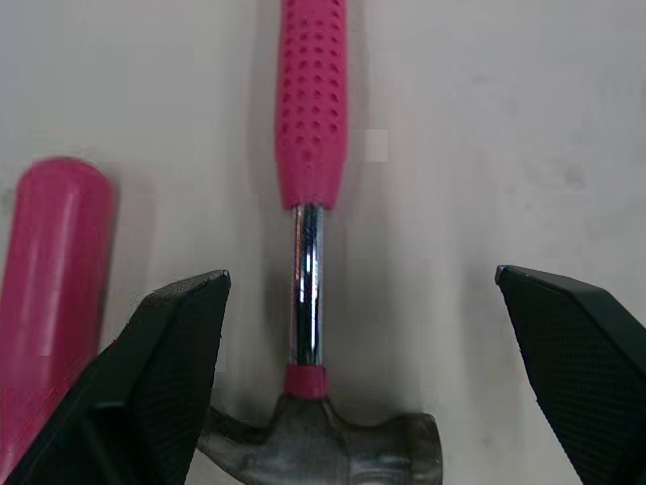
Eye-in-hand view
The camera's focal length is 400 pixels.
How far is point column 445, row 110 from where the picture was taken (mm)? 126 millimetres, roughly.
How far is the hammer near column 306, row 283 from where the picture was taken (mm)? 102 millimetres, roughly.
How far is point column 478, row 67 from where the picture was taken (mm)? 129 millimetres, roughly.
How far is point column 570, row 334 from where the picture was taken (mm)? 72 millimetres, roughly.
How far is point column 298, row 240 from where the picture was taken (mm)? 107 millimetres, roughly.
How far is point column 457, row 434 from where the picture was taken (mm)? 108 millimetres, roughly.
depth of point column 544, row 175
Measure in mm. Looks like 123 millimetres.
